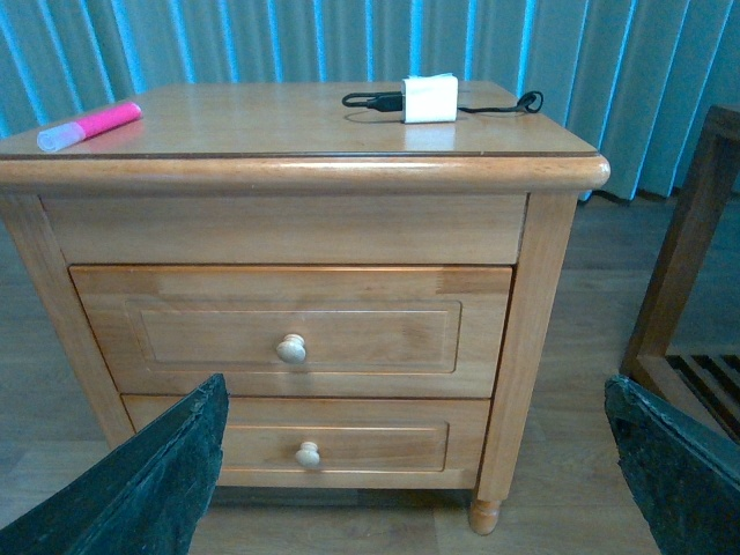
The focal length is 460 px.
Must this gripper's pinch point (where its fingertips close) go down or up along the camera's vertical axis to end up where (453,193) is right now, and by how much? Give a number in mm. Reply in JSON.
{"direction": "up", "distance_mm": 88}

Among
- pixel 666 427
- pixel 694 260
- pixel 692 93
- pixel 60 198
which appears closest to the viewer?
pixel 666 427

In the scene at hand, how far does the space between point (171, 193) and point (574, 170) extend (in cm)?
29.1

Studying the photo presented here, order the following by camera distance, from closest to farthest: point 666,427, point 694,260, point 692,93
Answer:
1. point 666,427
2. point 694,260
3. point 692,93

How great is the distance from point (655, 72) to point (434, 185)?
4.182ft

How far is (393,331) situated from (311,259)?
0.318 ft

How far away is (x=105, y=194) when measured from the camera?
1.136ft

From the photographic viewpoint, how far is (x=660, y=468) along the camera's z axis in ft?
0.265

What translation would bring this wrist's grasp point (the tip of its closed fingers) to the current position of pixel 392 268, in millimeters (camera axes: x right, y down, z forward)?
(10, -34, 273)

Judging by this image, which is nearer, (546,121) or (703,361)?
(546,121)

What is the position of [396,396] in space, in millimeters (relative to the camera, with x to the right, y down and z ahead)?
(24, 109, 446)

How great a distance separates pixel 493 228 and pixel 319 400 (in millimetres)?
237

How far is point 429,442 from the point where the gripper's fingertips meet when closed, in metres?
0.410

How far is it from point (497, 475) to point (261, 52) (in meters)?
1.249

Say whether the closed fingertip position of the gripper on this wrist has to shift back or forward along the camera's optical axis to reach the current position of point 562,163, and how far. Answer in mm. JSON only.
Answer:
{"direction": "forward", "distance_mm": 220}

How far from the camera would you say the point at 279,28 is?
1.263m

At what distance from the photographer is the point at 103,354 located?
0.431 m

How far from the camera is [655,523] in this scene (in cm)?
8.3

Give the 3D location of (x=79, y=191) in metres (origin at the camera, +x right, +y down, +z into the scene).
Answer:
(-0.217, -0.068, 0.339)

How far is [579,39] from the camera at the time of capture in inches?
48.43

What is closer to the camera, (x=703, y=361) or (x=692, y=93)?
(x=703, y=361)

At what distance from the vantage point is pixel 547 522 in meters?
0.590

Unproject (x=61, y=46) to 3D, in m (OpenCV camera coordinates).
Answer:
(-0.864, -0.661, 1.274)

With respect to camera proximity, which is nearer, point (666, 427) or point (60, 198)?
point (666, 427)

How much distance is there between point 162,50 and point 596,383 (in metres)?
1.376

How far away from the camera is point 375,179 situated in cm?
32.4

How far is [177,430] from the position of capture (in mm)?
80
